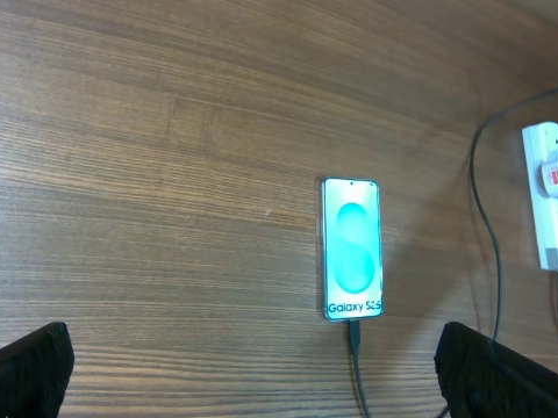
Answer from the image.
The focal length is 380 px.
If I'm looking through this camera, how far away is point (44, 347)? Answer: about 8 centimeters
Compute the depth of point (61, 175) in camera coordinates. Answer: about 29 centimeters
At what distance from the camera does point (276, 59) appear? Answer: about 39 centimeters
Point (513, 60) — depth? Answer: about 57 centimeters
